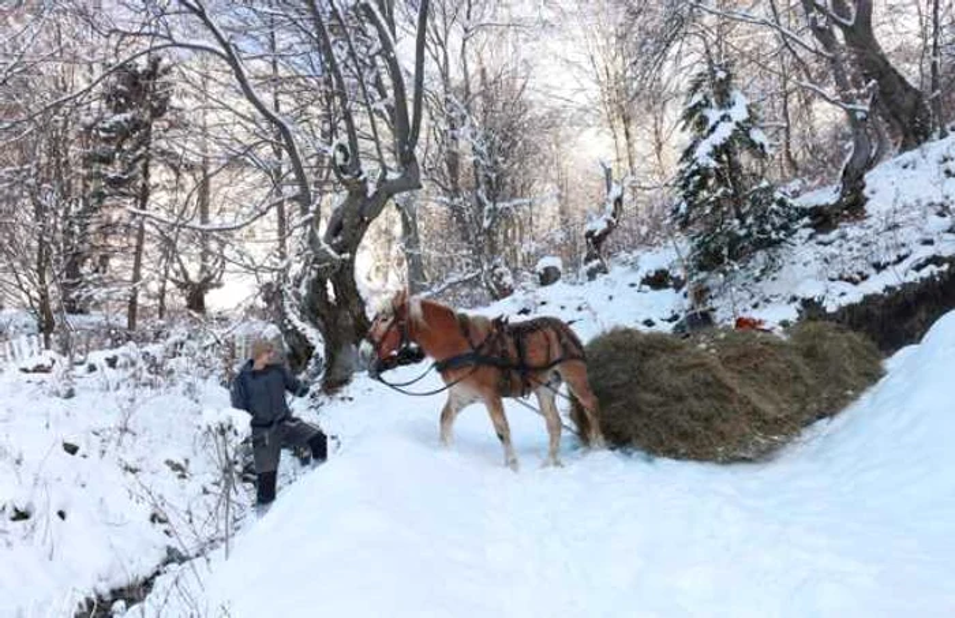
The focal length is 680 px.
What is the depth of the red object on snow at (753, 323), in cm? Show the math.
Edge pixels: (734, 327), (769, 329)
True size ≈ 39.9 cm
Apparent size = sqrt((769 - 734)^2 + (329 - 327)^2) = 35 px
Distance from the camera = focal length * true size / apparent size = 680 * 39.9 / 35 = 775.2 cm
